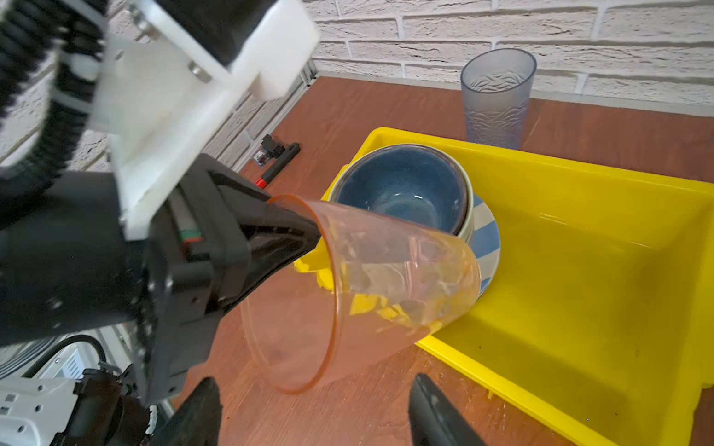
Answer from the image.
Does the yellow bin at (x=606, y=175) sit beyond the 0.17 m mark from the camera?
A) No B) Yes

B)

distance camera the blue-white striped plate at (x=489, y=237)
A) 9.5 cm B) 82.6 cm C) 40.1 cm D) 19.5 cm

C)

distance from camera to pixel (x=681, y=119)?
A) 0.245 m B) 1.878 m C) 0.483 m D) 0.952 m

C)

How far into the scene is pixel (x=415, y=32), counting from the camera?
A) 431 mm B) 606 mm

B)

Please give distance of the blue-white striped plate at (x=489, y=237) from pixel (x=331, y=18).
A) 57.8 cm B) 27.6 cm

A)

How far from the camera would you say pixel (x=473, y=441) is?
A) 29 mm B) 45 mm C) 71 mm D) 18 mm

C)

